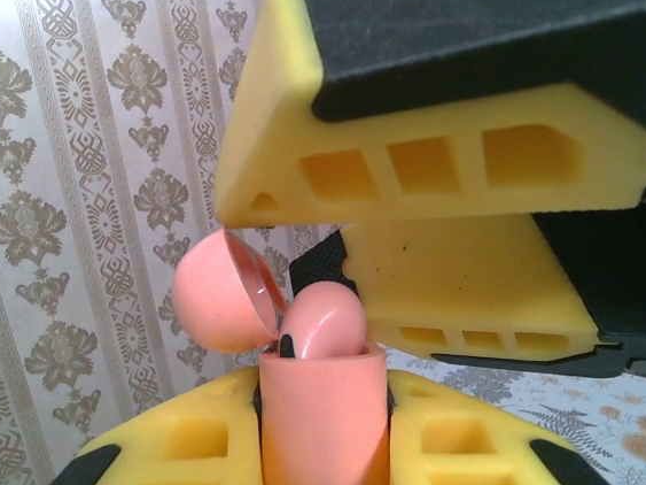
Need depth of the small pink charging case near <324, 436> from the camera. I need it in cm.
6.5 cm
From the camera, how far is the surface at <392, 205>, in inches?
2.4 in
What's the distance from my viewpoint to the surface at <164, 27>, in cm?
50.4 cm
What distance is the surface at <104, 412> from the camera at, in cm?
49.4 cm
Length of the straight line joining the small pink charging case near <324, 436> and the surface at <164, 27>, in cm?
55.0 cm
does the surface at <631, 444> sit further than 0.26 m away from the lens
Yes
